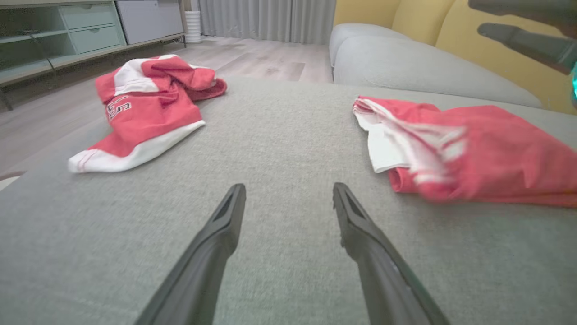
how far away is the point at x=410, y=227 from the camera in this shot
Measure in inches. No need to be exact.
7 in
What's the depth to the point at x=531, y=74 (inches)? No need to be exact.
27 in
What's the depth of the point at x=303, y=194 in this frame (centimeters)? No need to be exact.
19 cm
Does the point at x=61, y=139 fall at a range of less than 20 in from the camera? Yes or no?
No
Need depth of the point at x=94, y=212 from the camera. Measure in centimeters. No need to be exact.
18 cm
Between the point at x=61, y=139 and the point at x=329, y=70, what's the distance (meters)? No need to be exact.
1.96 m
